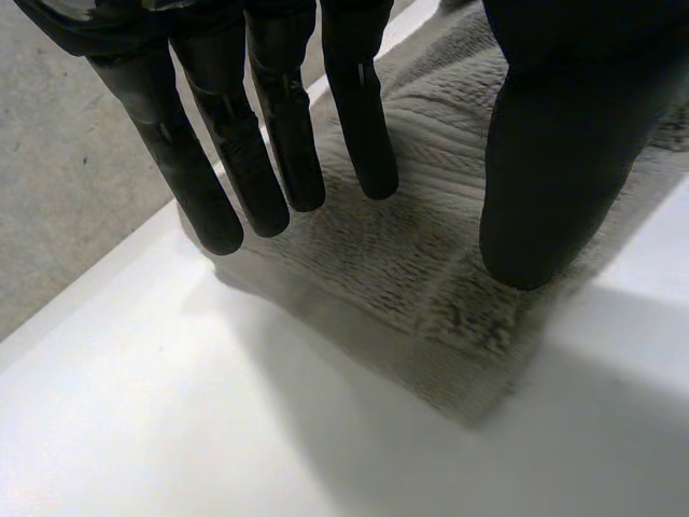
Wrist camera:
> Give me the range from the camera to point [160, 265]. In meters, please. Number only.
0.33
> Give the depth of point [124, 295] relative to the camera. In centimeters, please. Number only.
33
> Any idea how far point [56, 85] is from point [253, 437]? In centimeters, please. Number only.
53
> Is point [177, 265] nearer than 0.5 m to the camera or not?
yes
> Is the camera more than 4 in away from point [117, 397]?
yes
